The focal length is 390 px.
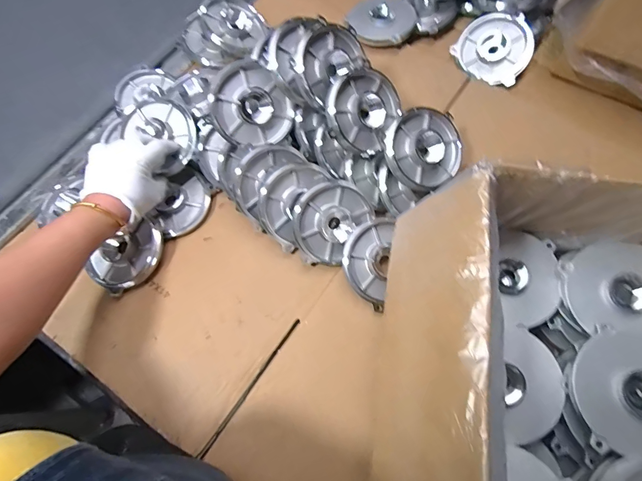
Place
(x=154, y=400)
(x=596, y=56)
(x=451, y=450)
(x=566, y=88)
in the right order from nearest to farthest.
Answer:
(x=451, y=450) → (x=154, y=400) → (x=596, y=56) → (x=566, y=88)

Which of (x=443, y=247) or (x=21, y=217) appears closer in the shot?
(x=443, y=247)

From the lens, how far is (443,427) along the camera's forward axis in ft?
0.931

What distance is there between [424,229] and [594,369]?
0.689 ft

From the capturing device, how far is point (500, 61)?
64.1cm

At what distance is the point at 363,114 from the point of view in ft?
1.711

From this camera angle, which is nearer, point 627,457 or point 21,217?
point 627,457

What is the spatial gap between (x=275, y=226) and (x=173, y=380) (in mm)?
235

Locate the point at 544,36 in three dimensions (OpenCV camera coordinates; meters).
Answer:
(0.399, -0.364, 0.689)

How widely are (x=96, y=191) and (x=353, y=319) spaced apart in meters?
0.350

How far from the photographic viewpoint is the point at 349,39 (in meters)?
0.510

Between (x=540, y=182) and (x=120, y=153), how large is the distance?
1.557ft

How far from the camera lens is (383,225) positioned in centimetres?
51.6

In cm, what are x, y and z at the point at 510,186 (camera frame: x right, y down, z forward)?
(17.3, -4.9, 35.3)

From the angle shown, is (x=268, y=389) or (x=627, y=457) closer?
(x=627, y=457)

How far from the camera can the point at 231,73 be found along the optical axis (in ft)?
1.611

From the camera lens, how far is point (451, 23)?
69.3 centimetres

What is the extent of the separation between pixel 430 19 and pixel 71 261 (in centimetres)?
68.9

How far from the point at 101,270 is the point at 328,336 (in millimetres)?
327

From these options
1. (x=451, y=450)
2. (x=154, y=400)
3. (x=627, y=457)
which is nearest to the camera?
(x=451, y=450)

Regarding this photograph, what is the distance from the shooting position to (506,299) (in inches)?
16.78

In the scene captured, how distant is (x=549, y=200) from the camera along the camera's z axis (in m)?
0.362

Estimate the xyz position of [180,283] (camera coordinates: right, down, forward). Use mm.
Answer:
(-195, 60, 534)
